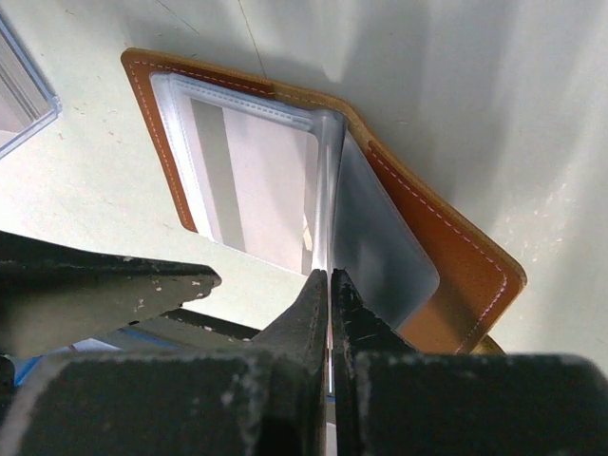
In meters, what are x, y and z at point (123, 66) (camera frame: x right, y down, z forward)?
(-0.067, -0.060, 0.156)

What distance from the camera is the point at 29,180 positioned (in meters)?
0.274

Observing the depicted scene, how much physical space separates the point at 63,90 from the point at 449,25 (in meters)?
0.172

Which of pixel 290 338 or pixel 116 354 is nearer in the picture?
pixel 116 354

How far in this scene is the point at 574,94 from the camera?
0.335 feet

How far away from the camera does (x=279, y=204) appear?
0.552 ft

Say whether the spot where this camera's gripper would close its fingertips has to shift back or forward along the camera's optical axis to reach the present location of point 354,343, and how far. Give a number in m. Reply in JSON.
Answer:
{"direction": "back", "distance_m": 0.068}

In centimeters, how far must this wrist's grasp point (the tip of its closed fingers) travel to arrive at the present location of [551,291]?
8.9

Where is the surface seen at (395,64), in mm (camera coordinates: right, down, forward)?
(27, -48, 118)

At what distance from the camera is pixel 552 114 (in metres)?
0.108

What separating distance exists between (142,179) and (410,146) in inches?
5.72

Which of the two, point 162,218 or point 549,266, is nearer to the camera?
point 549,266

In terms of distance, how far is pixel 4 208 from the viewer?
12.98 inches

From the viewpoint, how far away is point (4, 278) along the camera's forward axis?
116mm

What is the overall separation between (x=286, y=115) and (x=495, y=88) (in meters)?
0.064

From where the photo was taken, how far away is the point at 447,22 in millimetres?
104

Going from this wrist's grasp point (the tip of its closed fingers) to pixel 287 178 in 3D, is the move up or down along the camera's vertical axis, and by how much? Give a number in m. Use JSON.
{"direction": "up", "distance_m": 0.037}

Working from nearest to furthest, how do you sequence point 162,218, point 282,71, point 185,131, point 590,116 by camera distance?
point 590,116 < point 282,71 < point 185,131 < point 162,218

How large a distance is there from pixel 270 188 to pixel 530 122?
0.310 ft

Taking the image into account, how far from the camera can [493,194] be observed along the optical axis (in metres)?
0.134

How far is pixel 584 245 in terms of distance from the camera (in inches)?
5.23

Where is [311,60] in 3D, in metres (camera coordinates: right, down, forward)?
(0.002, -0.053, 0.128)

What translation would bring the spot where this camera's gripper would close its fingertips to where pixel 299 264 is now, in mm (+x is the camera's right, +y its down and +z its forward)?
(-12, -1, 43)

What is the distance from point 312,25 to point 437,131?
0.050 m

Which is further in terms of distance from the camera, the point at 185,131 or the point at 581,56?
the point at 185,131

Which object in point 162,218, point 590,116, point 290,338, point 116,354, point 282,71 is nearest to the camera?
point 116,354

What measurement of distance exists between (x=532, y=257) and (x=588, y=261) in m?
0.018
